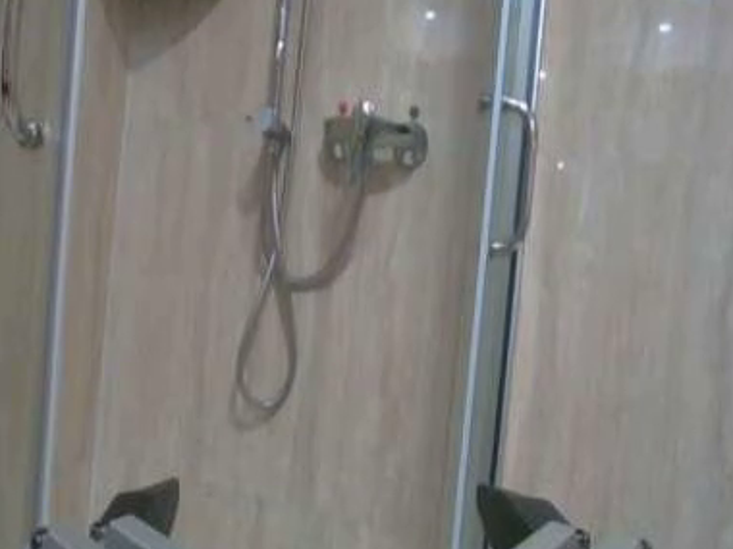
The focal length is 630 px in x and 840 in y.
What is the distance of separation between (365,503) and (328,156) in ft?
1.567

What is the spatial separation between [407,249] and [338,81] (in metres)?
0.268

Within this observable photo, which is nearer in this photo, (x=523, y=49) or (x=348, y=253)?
(x=523, y=49)

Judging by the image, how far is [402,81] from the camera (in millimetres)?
1164

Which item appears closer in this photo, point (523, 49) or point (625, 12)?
point (523, 49)

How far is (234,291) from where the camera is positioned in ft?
3.866

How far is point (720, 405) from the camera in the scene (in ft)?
3.492

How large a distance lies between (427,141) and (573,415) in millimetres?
431

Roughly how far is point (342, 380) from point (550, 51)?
0.555 metres

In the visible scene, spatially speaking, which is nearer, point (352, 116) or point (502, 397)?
point (502, 397)

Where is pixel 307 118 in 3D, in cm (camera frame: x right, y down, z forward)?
(-11.1, -22.1, 118.1)

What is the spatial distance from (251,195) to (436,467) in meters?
0.503

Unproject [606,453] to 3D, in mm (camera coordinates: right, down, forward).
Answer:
(393, 221, 1083)

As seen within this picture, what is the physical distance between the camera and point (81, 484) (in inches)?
45.95

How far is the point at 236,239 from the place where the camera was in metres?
1.184

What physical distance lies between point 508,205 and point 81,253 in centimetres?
78.1

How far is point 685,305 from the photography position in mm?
1081

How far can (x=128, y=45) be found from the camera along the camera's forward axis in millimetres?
1224

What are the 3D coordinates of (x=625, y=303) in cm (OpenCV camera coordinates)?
(42.5, 3.5, 109.3)

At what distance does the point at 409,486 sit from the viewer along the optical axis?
1.123m

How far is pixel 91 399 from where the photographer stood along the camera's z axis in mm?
1184
